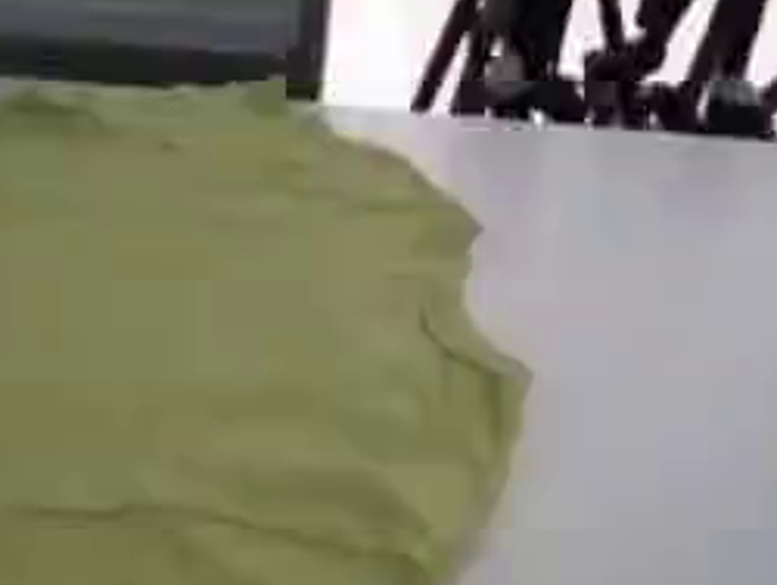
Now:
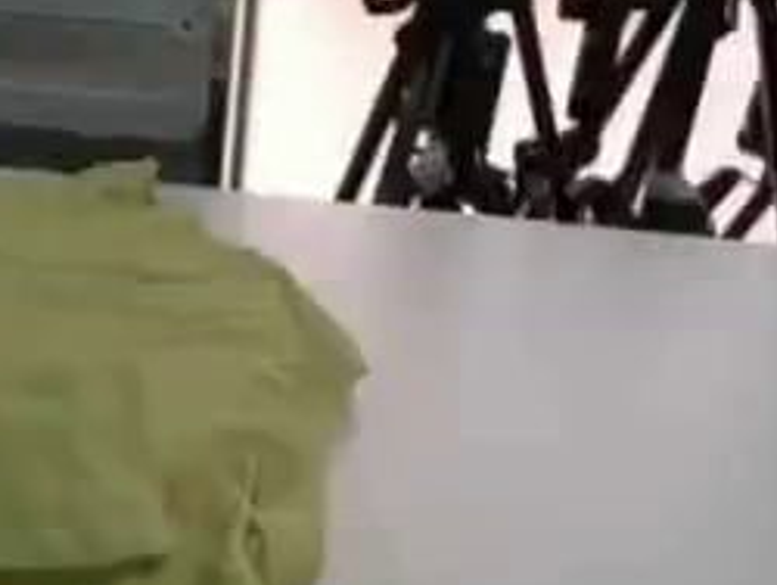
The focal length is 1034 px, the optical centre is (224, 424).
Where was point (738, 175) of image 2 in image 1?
out of view
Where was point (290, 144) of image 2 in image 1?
[369, 55]
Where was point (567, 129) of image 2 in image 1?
[634, 37]
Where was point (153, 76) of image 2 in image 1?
out of view
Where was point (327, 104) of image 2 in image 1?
[405, 15]
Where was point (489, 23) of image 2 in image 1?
out of view
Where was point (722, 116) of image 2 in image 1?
out of view
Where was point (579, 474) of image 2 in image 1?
[636, 319]
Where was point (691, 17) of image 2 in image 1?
out of view
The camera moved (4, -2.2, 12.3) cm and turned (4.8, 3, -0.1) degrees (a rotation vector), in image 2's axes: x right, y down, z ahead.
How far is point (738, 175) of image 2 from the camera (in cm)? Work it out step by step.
In image 1: out of view, so can't triangulate
Estimated depth ≈ 121.9 cm
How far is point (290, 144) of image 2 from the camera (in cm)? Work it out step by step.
In image 1: (369, 55)
Lens distortion: small
With the camera's turn undone = (369, 55) rotated by (-4.8, -3, 0.1) degrees = (312, 152)
Parallax in x = 312 - 290 = 22 px
Pixels from centre = 312 - 224 = 88 px
Depth = (focal length · move right - pixels from centre · move ahead) / parallax = (1034 · 4 - 88 · 12.3) / 22 = (4136 - 1082.4) / 22 = 3053.6 / 22 = 138.8 cm
